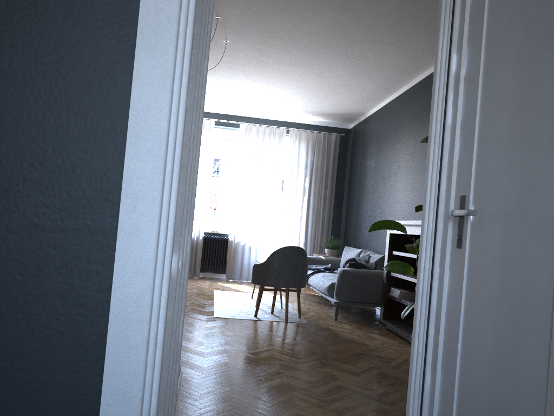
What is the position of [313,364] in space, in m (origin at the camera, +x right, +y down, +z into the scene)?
(0.27, 1.10, 3.56)

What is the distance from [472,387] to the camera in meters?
1.72

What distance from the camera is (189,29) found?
98 centimetres

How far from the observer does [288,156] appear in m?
8.61

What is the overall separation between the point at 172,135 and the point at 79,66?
23 centimetres

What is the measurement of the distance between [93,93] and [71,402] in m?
0.61

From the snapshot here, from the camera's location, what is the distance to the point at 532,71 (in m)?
1.55

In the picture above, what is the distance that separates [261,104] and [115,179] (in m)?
7.19

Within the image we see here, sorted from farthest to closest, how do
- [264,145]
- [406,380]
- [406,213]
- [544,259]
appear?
[264,145] > [406,213] > [406,380] > [544,259]

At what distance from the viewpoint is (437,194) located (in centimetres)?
202

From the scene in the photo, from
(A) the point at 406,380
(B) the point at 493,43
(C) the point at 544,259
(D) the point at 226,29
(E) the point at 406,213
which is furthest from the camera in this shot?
(E) the point at 406,213

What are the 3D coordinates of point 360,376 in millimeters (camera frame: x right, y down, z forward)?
(582, 1124, 3364)

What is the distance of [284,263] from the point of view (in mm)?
5072

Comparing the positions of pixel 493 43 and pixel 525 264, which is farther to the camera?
pixel 493 43

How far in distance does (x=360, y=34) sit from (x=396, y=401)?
11.6 ft

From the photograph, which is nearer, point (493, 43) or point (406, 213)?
point (493, 43)

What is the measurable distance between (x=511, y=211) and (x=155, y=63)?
1.24m

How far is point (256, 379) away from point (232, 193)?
18.5ft

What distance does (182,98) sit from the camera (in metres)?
0.98

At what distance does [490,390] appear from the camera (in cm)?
161

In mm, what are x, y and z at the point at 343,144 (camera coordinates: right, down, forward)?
(1242, -1315, 8920)

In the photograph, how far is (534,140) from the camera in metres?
1.51

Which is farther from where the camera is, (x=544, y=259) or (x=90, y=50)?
(x=544, y=259)
